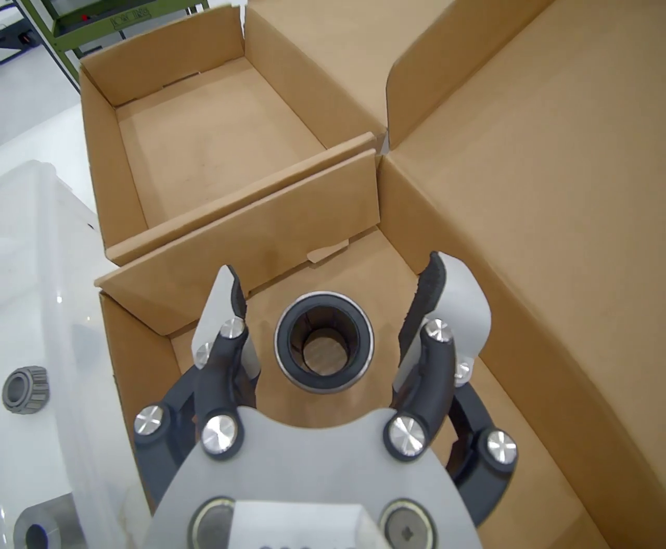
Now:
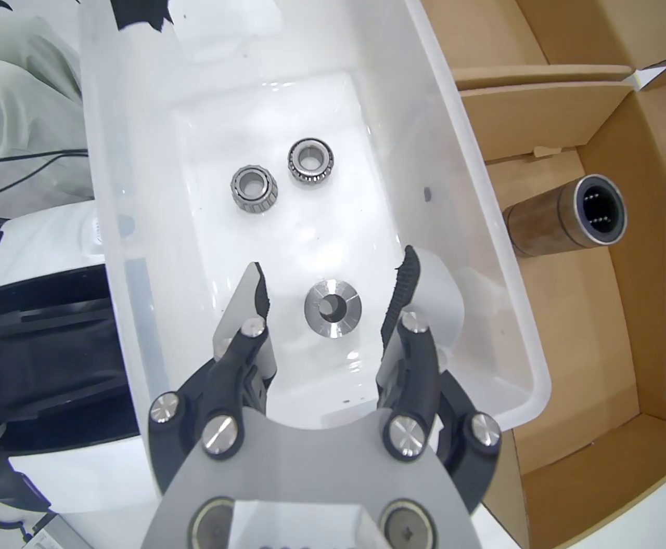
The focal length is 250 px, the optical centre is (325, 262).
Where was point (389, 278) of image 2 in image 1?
hidden
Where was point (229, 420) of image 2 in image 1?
on the gripper
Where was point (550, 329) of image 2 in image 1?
hidden
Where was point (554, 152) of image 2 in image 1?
[339, 247]
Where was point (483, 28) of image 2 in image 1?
[256, 152]
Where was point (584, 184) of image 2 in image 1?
[290, 314]
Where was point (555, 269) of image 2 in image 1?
[380, 391]
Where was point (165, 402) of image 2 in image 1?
on the gripper
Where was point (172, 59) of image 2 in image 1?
out of view
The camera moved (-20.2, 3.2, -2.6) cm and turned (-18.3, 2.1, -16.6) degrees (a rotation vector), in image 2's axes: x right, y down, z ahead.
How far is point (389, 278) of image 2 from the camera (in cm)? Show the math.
In image 1: hidden, so can't triangulate
Depth by eye ~ 21.5 cm
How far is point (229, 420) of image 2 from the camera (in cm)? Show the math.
In image 1: it moves with the camera, so can't triangulate
Depth by eye ~ 5.9 cm
